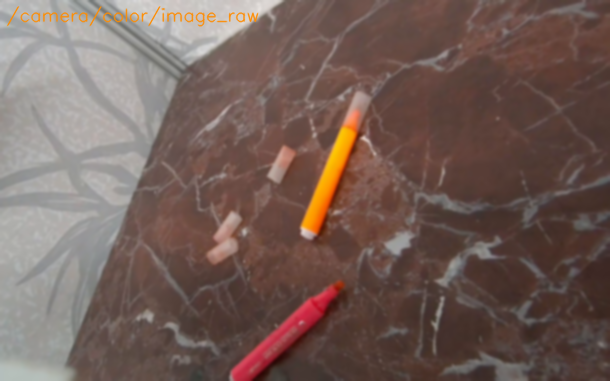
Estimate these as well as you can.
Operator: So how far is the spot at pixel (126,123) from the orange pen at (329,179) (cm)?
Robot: 57.2 cm
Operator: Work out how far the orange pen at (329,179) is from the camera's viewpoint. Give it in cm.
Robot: 33.0 cm
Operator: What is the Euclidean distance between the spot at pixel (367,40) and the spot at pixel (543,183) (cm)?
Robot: 22.0 cm
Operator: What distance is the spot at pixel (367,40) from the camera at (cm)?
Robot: 39.3 cm
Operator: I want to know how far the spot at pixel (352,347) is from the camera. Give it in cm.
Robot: 26.7 cm
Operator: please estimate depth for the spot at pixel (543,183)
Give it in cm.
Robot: 23.9 cm
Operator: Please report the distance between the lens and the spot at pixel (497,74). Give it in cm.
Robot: 28.6 cm
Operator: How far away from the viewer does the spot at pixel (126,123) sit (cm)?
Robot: 71.9 cm
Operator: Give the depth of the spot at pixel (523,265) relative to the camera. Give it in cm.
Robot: 22.8 cm
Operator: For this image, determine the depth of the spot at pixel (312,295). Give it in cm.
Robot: 30.5 cm
